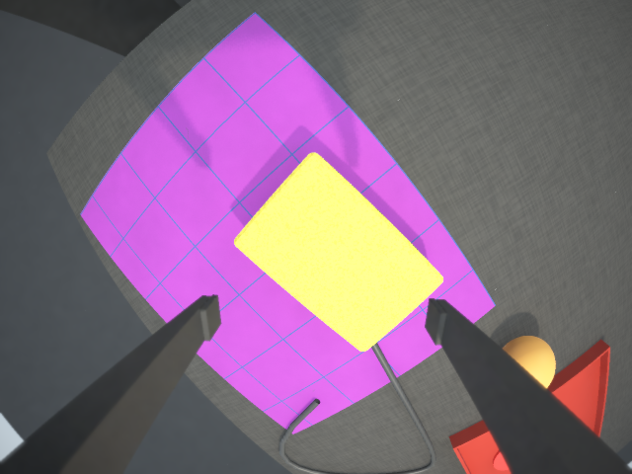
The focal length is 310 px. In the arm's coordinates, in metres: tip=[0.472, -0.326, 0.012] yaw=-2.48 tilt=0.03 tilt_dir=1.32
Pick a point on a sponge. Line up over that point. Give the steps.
Sponge: at (338, 254)
Going straight down, the gripper lands at: (327, 257)
Gap right in the picture ≈ 0.007 m
Gap up in the picture ≈ 0.002 m
Picture right, in the arm's axes = (cos(yaw), sin(yaw)) = (cos(-2.48), sin(-2.48)) = (-0.789, -0.614)
Picture up, in the arm's axes = (-sin(yaw), cos(yaw)) = (0.614, -0.789)
Move = gap right · picture right + gap up · picture up = 0.007 · (-0.789, -0.614) + 0.002 · (0.614, -0.789) = (-0.004, -0.006) m
Target = tip + move = (0.472, -0.326) + (-0.004, -0.006) = (0.468, -0.332) m
Length of the move = √((-0.004)² + (-0.006)²) = 0.007 m
Lined up before the move (within 0.02 m)? 0.007 < 0.02, so yes
